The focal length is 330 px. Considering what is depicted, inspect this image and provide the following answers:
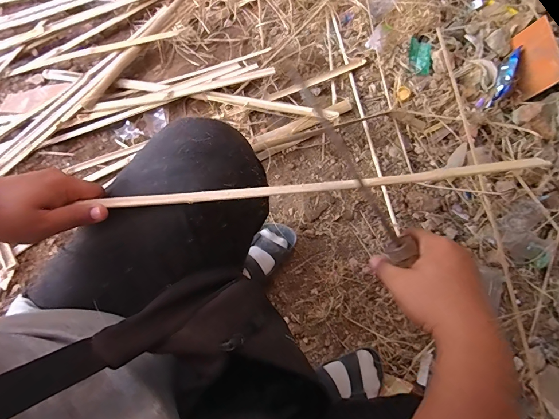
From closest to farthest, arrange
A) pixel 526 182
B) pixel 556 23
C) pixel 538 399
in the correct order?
pixel 538 399 → pixel 526 182 → pixel 556 23

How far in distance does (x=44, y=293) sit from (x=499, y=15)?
4.144 feet

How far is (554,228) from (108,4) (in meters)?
1.41

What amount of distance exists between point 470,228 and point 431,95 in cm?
36.9

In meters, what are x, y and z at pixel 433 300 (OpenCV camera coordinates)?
(0.134, 0.079, 0.287)

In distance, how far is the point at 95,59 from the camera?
3.338 ft

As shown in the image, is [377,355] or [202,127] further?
[377,355]

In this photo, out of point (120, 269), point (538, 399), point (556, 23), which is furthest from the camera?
point (556, 23)

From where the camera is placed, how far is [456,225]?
791 mm

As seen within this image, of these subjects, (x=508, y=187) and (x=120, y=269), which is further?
(x=508, y=187)

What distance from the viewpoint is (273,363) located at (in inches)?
12.27

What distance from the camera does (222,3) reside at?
40.84 inches

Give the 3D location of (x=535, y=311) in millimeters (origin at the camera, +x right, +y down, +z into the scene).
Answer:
(573, 227, 732)

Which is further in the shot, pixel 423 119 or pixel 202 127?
pixel 423 119

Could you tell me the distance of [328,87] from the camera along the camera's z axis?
96.0cm

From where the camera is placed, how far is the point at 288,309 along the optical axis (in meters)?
0.75

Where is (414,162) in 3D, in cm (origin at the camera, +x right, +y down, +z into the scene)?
(35.3, -12.2, 85.3)

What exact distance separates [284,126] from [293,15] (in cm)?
40.7

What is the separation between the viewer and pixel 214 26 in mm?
1040

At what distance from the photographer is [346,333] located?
735mm

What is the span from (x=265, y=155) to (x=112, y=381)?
669 millimetres

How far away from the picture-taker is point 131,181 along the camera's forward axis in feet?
1.27

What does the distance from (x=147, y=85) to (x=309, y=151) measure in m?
0.52
